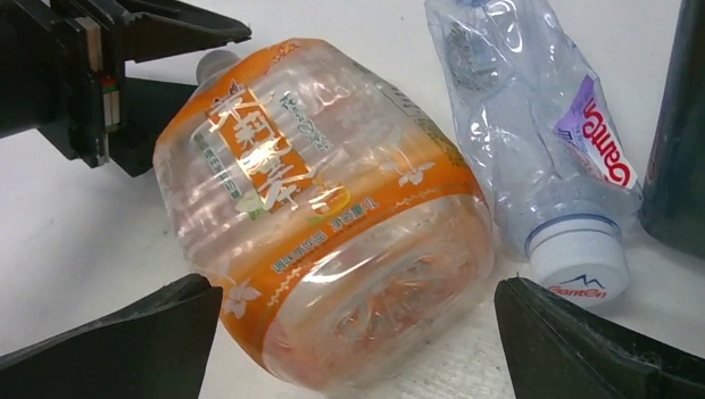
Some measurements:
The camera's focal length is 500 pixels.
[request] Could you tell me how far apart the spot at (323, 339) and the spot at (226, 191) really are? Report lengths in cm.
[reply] 6.4
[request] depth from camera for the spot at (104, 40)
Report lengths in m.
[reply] 0.219
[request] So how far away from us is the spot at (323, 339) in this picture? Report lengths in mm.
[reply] 161
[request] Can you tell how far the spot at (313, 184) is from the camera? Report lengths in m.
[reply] 0.170
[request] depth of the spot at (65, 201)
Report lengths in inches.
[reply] 12.9
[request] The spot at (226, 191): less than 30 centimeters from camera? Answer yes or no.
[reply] Yes.
